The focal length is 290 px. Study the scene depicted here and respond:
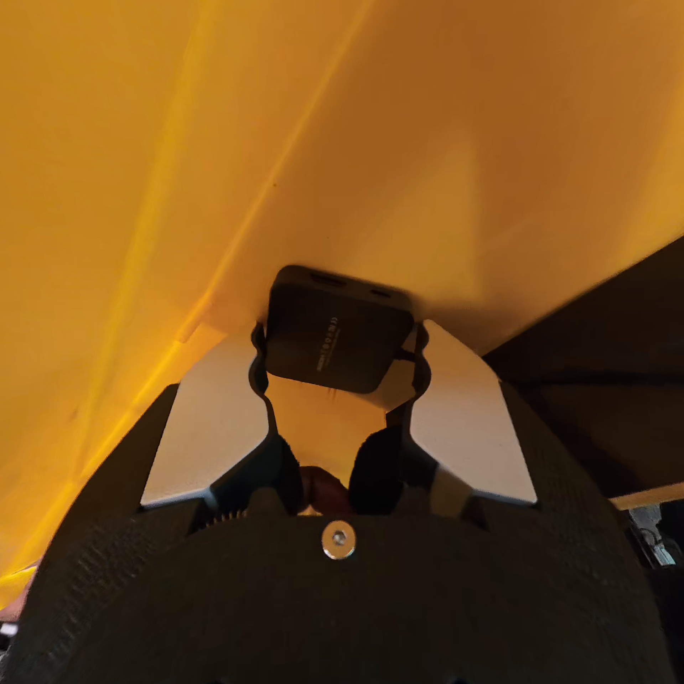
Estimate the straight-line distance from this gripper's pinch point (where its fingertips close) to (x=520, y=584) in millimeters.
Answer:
114

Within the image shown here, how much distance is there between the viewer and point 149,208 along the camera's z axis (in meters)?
0.080

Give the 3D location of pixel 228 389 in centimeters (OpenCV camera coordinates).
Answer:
(-3.4, 1.4, 8.6)

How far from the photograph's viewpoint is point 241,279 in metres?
0.127

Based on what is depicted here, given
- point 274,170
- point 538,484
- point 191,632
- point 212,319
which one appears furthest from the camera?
point 212,319

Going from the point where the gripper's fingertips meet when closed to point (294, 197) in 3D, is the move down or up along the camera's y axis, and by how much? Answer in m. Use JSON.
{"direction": "up", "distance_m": 0.043}

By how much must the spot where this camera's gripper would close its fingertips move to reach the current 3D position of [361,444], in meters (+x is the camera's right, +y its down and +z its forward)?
(0.013, 0.076, 0.042)

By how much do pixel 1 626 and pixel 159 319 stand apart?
0.918 meters

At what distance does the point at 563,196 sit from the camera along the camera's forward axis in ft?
0.336

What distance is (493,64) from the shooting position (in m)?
0.079

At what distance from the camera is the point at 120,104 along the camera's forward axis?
2.32 inches

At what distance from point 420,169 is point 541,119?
0.120 feet

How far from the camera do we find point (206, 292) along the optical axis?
130 mm

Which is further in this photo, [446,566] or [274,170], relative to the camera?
[274,170]

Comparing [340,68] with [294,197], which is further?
[294,197]

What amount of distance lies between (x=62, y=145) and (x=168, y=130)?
0.143ft

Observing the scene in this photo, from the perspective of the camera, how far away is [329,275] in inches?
4.94

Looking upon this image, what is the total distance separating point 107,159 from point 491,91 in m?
0.112

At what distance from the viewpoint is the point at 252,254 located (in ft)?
0.391

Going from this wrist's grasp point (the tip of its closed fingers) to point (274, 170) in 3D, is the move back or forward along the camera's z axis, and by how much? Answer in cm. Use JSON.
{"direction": "back", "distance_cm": 4.6}

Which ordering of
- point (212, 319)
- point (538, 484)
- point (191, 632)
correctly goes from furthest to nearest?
point (212, 319), point (538, 484), point (191, 632)

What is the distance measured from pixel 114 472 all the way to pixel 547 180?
6.00 inches

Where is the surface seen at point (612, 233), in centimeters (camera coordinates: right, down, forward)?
(10.5, -4.2, 11.2)

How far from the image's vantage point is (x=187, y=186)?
3.48 inches

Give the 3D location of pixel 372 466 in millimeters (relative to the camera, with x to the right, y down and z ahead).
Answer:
(13, 55, 126)

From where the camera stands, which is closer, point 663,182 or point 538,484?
point 538,484

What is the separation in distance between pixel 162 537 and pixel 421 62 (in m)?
0.129
